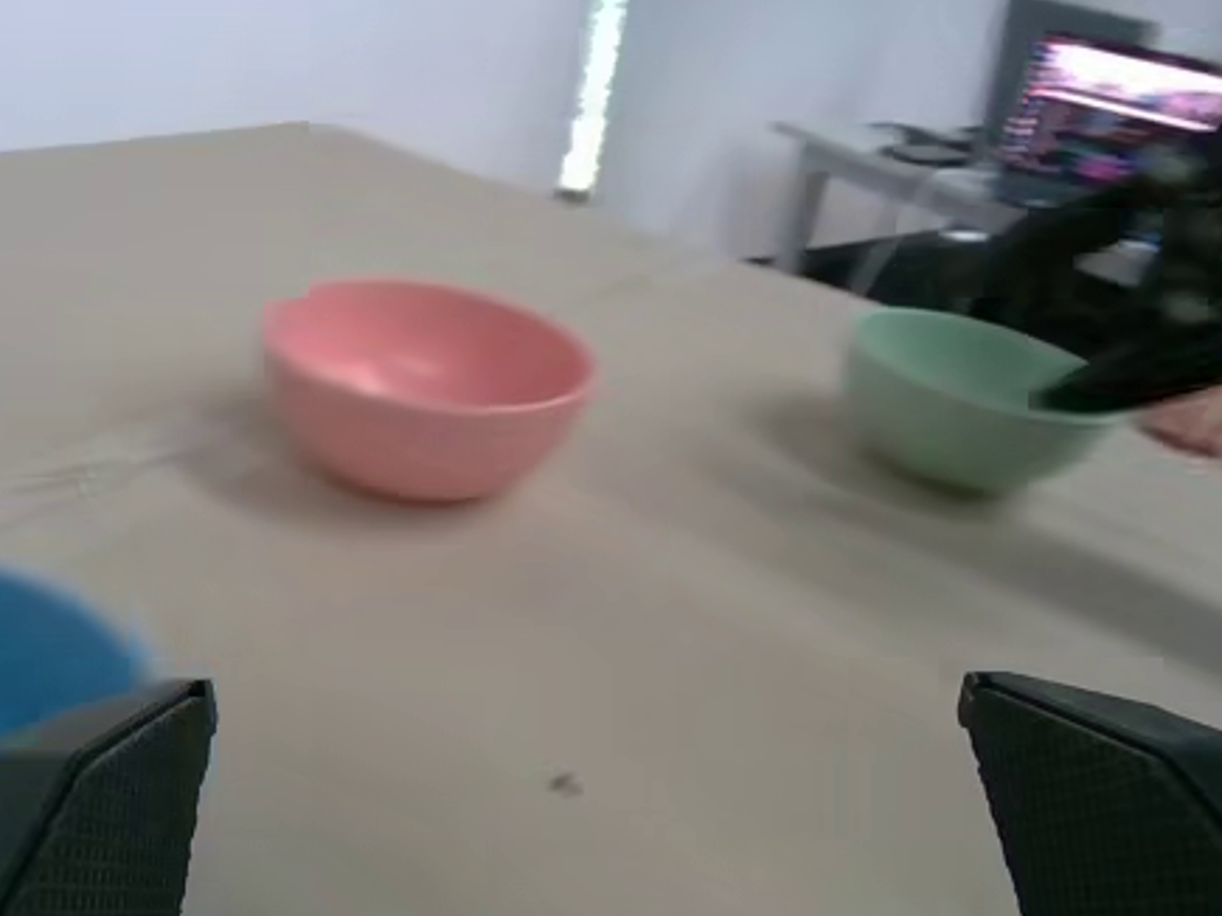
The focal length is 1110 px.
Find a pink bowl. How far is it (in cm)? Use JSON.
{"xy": [473, 386], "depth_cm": 48.6}
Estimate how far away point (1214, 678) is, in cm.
41.7
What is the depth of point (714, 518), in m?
0.462
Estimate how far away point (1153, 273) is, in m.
0.380
